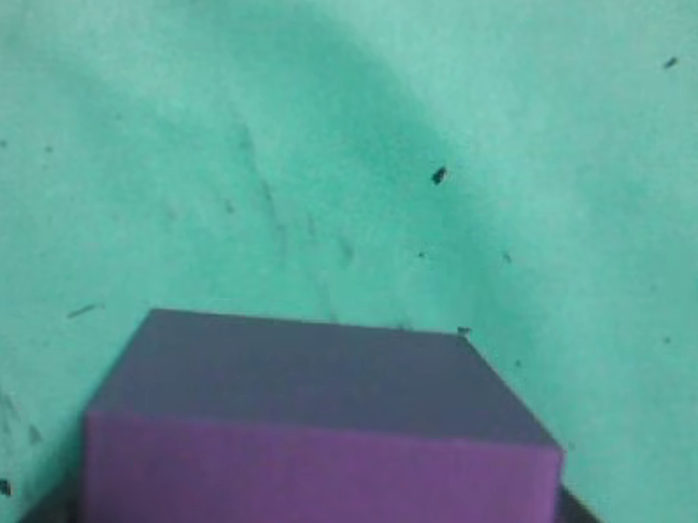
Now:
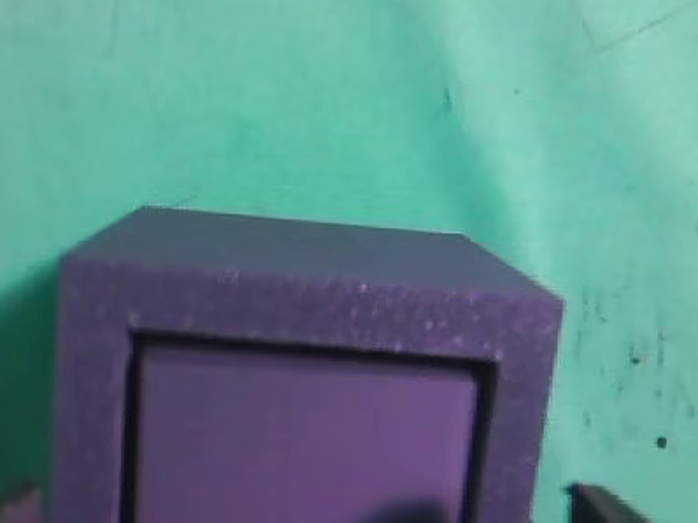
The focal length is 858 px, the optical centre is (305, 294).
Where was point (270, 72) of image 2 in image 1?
out of view
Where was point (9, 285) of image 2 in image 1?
out of view
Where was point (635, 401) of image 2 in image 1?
out of view
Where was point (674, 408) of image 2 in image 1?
[3, 435]
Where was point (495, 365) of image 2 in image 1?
out of view
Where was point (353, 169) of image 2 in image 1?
out of view
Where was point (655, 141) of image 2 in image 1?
out of view
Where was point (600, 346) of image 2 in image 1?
out of view
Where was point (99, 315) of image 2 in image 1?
out of view
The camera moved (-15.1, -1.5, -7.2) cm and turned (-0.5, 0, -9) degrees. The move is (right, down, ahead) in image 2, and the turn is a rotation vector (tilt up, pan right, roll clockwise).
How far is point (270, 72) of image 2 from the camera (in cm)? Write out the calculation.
In image 1: out of view, so can't triangulate
Estimated depth ≈ 20.5 cm
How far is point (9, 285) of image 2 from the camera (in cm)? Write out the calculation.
In image 1: out of view, so can't triangulate
Estimated depth ≈ 21.4 cm
